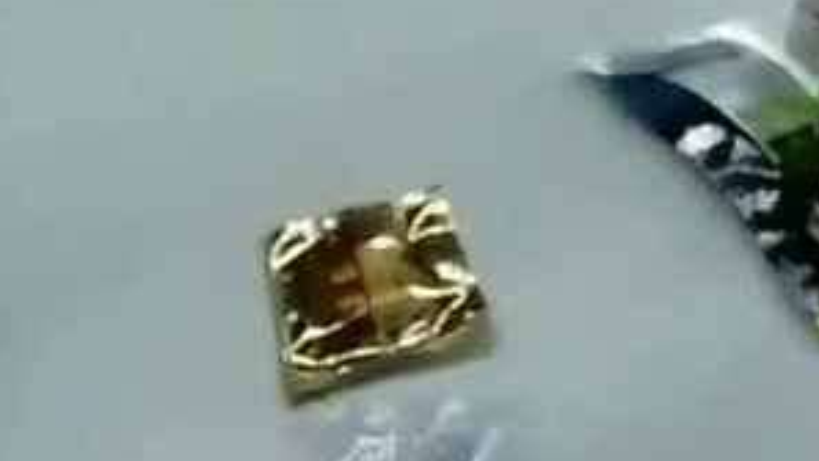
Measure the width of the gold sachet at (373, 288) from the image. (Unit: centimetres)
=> 6.2 cm
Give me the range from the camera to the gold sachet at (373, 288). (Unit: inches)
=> 7.0 in
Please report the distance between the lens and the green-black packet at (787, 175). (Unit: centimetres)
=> 19.6 cm
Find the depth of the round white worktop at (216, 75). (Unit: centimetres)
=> 24.4 cm
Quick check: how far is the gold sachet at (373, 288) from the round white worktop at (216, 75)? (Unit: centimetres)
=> 15.3 cm
